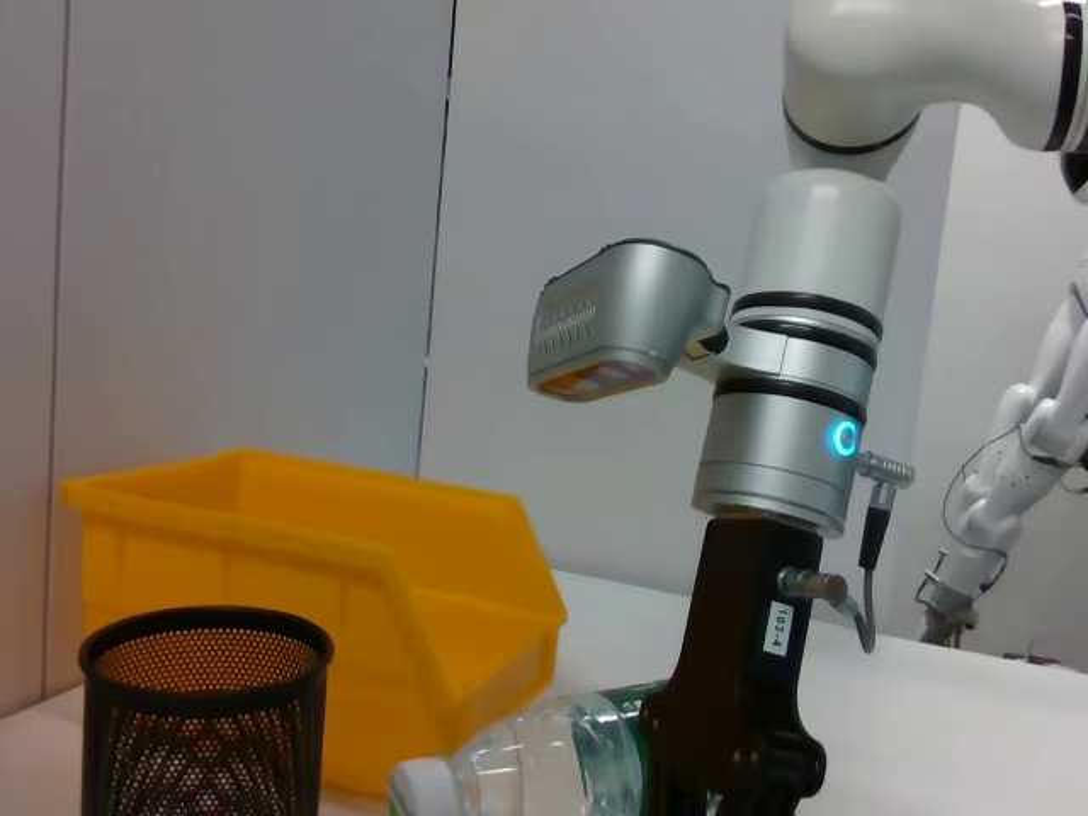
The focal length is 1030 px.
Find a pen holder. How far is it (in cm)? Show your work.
Position in the image: (206, 704)
Opposite edges: (84, 711), (323, 711)
Apparent size = 323 - 84 = 239 px
Actual size ≈ 7.4 cm
Distance from the camera = focal length * actual size / apparent size = 1030 * 7.4 / 239 = 31.9 cm
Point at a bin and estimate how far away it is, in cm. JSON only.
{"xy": [342, 563], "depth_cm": 44.2}
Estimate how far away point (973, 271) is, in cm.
247.4
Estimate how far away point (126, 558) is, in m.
0.491
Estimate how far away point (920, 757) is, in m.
0.569
